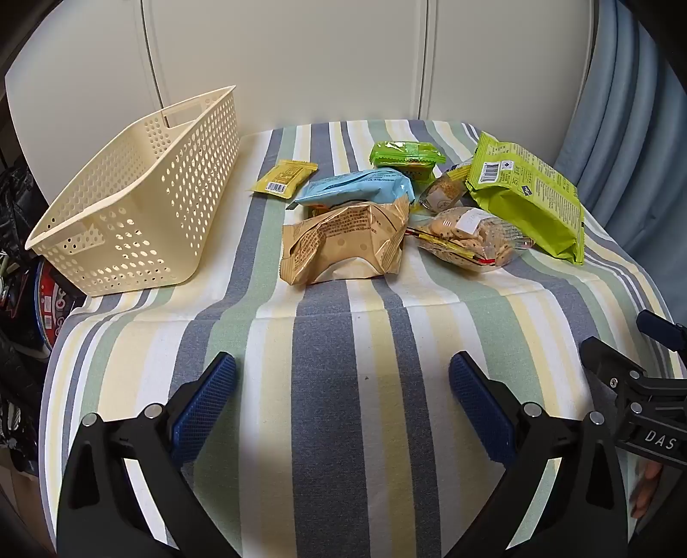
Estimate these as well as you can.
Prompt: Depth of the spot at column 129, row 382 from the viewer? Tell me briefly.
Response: The depth is 4.1in.

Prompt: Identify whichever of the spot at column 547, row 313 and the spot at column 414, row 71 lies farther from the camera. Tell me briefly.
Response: The spot at column 414, row 71 is further.

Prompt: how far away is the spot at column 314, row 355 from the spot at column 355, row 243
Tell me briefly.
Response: Approximately 3.5in.

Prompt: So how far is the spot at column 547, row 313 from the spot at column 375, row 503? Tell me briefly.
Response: Straight line: 5.6in.

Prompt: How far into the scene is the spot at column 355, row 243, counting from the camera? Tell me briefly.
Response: It's 7.1in away.

